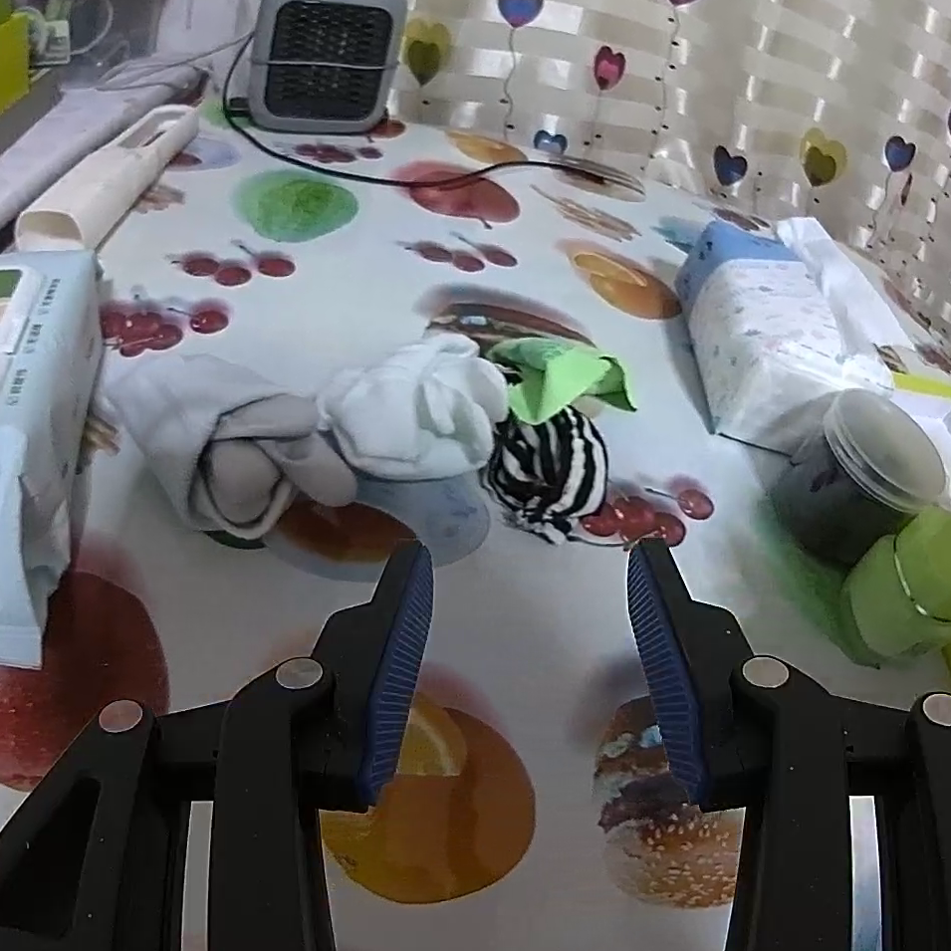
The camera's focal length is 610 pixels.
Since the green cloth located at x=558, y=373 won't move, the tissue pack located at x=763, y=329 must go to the left in the image to meet it.
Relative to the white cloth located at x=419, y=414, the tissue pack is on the right in the image.
